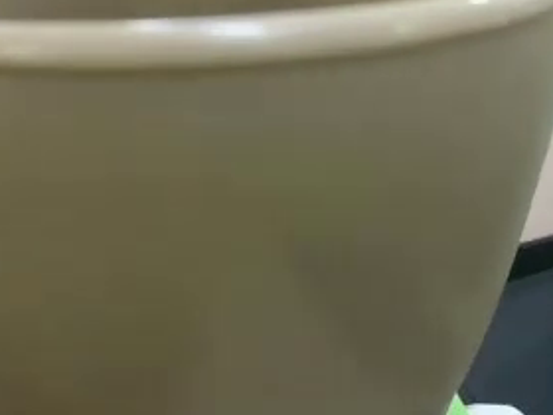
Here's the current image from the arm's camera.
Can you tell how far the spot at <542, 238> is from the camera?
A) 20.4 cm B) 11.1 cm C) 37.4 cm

C

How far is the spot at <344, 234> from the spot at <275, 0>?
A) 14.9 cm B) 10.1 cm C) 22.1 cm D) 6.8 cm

D

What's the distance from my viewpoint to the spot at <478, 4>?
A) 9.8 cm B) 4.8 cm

B

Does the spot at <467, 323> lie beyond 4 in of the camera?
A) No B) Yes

A

